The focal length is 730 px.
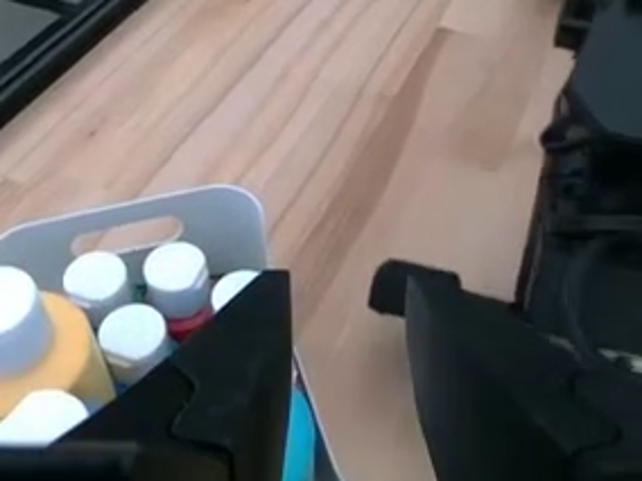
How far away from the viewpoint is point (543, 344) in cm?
8.0

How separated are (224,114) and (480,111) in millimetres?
188

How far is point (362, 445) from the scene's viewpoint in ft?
1.220

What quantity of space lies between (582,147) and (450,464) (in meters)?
0.244

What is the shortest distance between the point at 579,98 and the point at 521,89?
29.8 centimetres

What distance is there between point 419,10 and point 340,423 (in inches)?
15.31

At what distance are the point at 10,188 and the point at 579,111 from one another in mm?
369

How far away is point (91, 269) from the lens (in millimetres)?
309

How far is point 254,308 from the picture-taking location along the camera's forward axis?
0.299 feet

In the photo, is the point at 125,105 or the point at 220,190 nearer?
the point at 220,190

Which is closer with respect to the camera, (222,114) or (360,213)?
(360,213)

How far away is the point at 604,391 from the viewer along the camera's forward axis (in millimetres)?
70

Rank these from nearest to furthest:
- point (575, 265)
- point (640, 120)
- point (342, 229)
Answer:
point (640, 120) → point (575, 265) → point (342, 229)

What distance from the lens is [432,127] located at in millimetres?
528

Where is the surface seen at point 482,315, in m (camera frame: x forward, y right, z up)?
(0.089, 0.019, -0.009)

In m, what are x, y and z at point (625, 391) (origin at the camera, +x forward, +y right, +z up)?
(0.070, 0.028, -0.014)

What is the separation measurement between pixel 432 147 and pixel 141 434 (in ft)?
1.536

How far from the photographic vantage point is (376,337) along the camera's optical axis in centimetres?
41.3

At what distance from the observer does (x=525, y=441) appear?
0.068 m

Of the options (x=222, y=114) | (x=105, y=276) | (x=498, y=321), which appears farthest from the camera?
(x=222, y=114)

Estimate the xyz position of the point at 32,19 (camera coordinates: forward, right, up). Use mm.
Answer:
(2112, -867, 665)

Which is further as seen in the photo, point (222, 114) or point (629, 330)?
point (222, 114)

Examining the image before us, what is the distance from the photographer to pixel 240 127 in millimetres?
525
